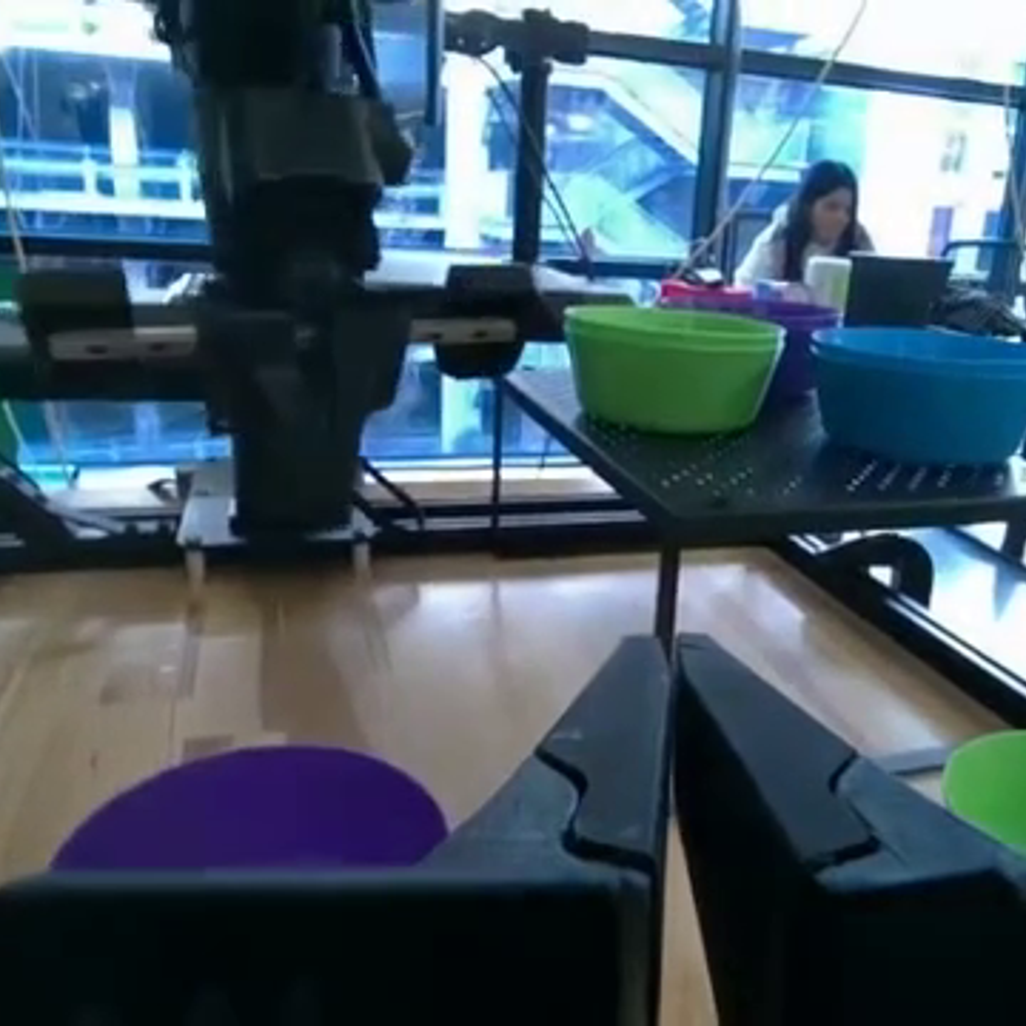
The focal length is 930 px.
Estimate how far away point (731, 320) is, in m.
0.489
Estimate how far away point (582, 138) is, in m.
3.385
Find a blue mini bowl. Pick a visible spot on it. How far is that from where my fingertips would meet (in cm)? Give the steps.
Where the fingertips would meet: at (675, 675), depth ≈ 10.9 cm
Blue mini bowl: at (921, 414), depth ≈ 44.0 cm
Ahead = object depth − fingertip depth = 44.0 − 10.9 = 33.1 cm
Right of the fingertips ≈ 15.0 cm
Down from the fingertips ≈ -6.8 cm
Total distance = √(ahead² + right² + down²) = √(33.1² + 15.0² + (-6.8)²) = 37.0 cm
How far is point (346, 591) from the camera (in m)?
0.603
